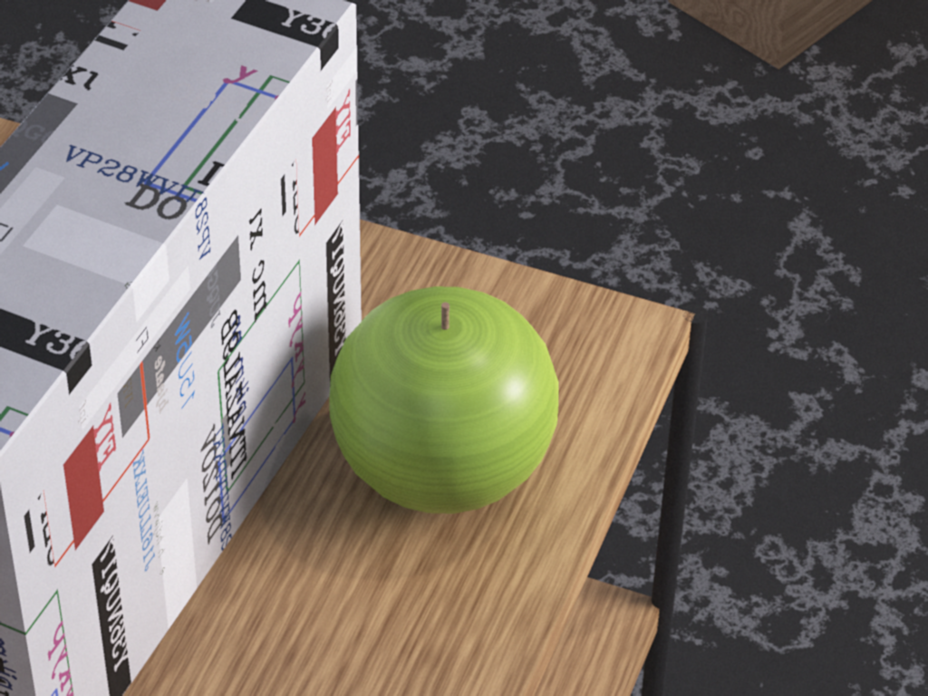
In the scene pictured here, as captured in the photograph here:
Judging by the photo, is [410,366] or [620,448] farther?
[620,448]

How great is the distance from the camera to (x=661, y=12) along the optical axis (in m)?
2.734

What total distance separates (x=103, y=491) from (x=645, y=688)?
1.320ft

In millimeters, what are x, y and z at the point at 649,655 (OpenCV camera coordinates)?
(76, 125, 1127)

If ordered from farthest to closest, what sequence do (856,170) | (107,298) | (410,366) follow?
(856,170)
(410,366)
(107,298)

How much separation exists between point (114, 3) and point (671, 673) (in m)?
0.956

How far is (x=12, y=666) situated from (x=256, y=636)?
0.108 meters

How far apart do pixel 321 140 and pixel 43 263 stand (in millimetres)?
123

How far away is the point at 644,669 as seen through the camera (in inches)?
44.75

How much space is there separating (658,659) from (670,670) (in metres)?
1.075

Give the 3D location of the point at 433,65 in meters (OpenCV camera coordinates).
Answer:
(-0.029, -0.273, 2.675)

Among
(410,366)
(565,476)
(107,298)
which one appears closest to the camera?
(107,298)

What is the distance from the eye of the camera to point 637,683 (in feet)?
7.154

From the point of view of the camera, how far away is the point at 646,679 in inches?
44.83

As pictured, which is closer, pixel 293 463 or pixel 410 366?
pixel 410 366

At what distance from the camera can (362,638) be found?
88.3 cm

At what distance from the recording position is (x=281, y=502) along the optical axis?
36.24 inches

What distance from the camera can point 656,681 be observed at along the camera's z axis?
1.137 meters

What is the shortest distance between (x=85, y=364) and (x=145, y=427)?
5.8cm

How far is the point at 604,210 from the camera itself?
254.2 centimetres

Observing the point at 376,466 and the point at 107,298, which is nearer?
the point at 107,298

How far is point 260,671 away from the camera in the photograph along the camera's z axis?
0.874m

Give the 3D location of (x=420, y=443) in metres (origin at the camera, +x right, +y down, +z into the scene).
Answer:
(-0.014, 0.030, 0.872)
